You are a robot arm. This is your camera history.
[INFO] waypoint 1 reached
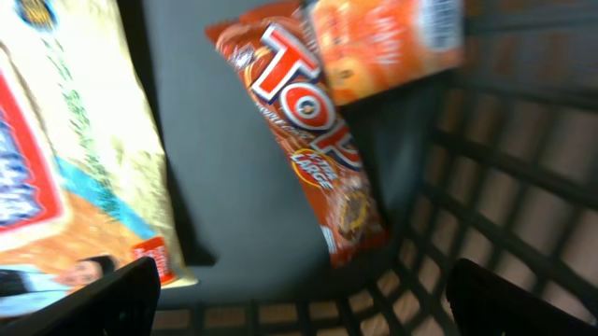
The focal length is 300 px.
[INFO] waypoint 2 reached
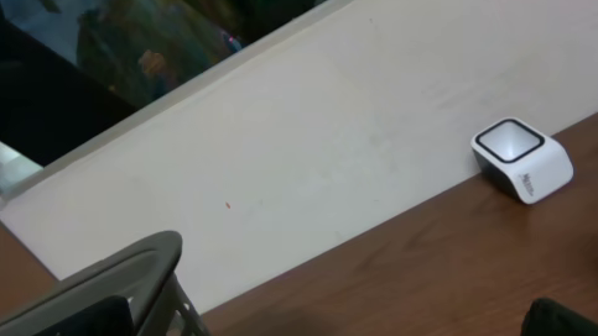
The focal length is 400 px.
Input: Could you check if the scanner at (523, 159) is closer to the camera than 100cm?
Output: yes
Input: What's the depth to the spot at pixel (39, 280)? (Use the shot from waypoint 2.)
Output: 72.5cm
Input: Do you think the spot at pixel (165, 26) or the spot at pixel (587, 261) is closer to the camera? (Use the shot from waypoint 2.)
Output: the spot at pixel (587, 261)
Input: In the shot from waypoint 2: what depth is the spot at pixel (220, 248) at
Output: 73.9cm
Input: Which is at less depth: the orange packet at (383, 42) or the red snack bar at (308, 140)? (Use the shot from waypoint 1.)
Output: the orange packet
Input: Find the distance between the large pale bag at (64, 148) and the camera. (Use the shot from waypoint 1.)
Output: 15.2cm
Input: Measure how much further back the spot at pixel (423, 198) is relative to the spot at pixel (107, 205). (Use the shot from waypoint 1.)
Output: 4.4cm
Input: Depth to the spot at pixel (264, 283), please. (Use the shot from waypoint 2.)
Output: 75.9cm
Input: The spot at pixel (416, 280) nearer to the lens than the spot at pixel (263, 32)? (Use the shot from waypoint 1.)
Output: no
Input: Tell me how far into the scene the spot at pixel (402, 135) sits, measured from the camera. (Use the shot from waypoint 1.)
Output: 20.8cm
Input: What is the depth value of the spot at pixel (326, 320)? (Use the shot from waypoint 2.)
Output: 57.3cm
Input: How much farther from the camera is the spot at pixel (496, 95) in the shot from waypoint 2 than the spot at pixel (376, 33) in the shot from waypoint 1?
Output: 49.5cm
